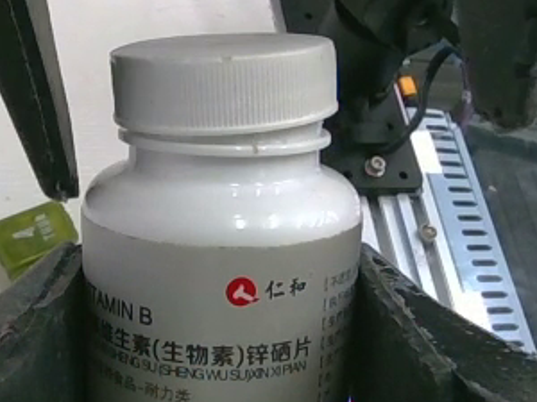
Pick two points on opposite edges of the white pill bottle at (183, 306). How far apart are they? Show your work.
Real span ≈ 4.5 cm
Edges: (88, 306), (351, 306)
Span in pixels = 351 - 88 = 263 px
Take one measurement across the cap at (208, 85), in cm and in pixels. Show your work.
Real span ≈ 3.7 cm
Edges: (114, 89), (336, 80)
Span in pixels = √((336 - 114)² + (89 - 80)²) = 222 px
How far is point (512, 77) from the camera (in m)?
0.120
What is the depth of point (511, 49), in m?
0.119
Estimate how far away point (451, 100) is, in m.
0.524
